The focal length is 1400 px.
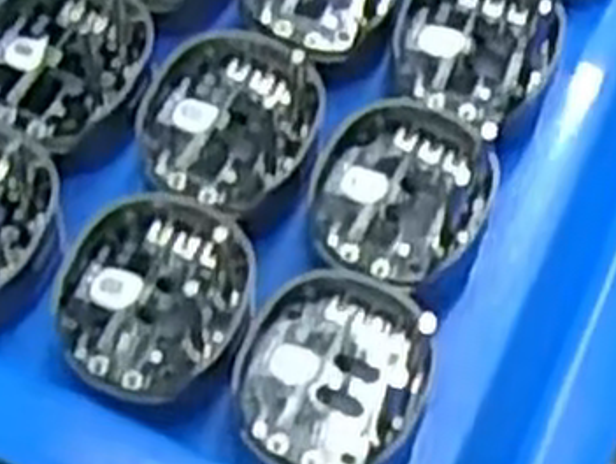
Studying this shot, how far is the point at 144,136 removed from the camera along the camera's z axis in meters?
0.204

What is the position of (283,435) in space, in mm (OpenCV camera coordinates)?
(-3, 26, 184)

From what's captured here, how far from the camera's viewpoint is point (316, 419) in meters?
0.185

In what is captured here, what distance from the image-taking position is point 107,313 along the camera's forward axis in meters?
0.192

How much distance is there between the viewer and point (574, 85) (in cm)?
21.2

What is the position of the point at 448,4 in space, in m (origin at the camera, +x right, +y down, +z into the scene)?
(0.022, -0.036, 0.217)

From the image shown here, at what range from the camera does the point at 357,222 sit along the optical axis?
200 mm

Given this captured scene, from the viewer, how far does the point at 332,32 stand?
0.215 meters

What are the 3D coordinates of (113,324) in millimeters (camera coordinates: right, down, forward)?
(-26, 12, 191)

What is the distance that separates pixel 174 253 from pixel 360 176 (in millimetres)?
29

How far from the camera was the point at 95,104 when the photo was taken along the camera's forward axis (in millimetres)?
207

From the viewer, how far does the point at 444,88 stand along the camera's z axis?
0.212 m

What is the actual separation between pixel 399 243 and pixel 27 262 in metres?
0.052

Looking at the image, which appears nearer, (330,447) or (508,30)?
(330,447)

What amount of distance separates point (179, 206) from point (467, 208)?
4.1cm

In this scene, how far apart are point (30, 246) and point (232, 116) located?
0.115ft

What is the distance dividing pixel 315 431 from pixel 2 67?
0.073 m

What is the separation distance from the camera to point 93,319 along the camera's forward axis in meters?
0.191
